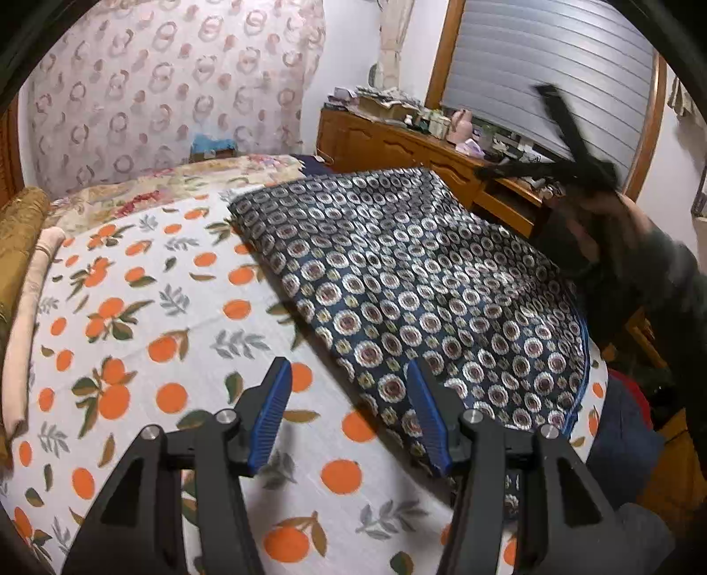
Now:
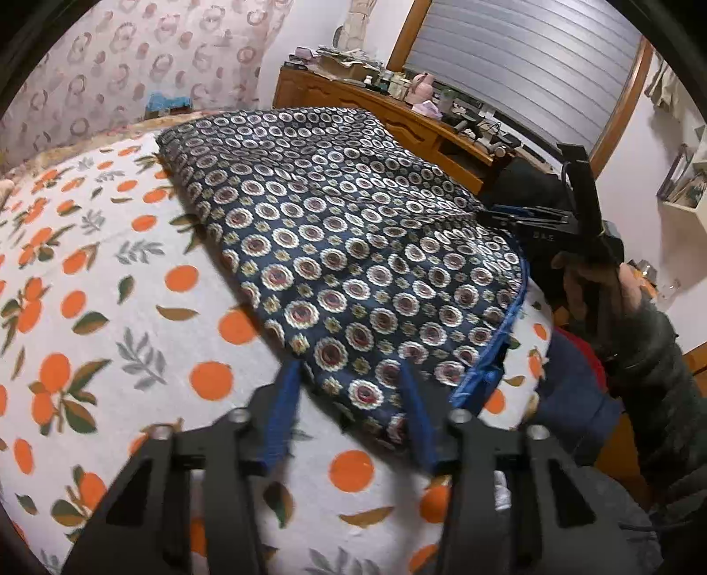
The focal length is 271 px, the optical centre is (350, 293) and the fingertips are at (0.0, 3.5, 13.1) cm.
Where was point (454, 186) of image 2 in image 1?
[521, 245]
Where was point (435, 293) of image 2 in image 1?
[519, 383]
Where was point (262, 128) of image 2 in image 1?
[340, 194]
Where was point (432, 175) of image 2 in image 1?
[500, 238]
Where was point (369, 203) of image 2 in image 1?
[453, 284]
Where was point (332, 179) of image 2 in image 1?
[416, 258]
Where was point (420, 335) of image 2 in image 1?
[512, 420]
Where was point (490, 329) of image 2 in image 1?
[563, 413]
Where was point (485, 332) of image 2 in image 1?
[559, 416]
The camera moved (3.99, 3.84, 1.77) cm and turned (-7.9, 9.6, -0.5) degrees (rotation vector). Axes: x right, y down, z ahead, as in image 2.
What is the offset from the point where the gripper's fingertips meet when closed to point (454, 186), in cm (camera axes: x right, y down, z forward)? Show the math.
Match in image 1: (521, 245)
Lens distortion: too large to triangulate
Depth ≈ 29.5 cm
Right of the camera ≈ 12.7 cm
Down from the camera ≈ -13.0 cm
From the fingertips = (right, down, depth) - fingertips = (12.7, -13.0, 29.5) - (0.0, 3.5, 13.1) = (12.7, -16.5, 16.4) cm
Is that point where the fingertips would close? no
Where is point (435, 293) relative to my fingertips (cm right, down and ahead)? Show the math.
Match in image 1: (519, 383)
Lens distortion: too large to triangulate
Depth ≈ 17.4 cm
Right of the camera = (x - centre x) * depth / focal length = (435 - 350) * 17.4 / 271 = 5.5 cm
Down from the camera = (y - centre y) * depth / focal length = (293 - 293) * 17.4 / 271 = 0.0 cm
From the fingertips = (right, down, depth) - fingertips = (5.5, 0.0, 17.4) - (0.0, 3.5, 13.1) = (5.5, -3.5, 4.3) cm
Is that point where the fingertips would close? no
